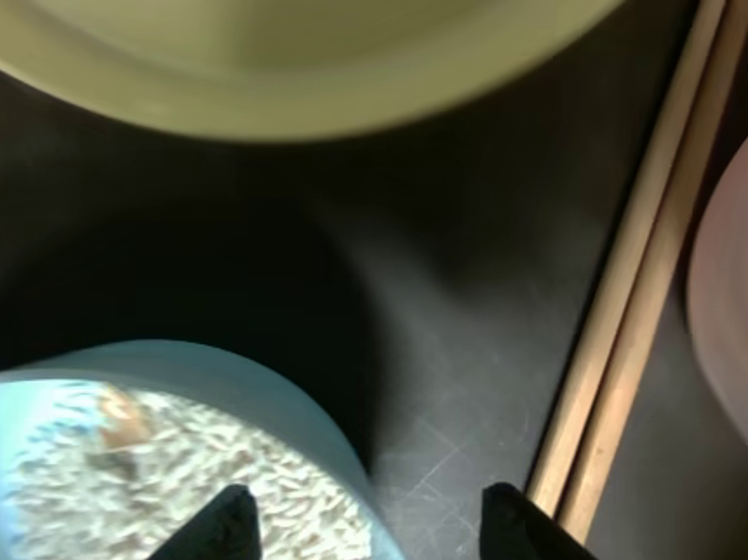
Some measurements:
The distance from the fingertips to the rice is 3 inches.
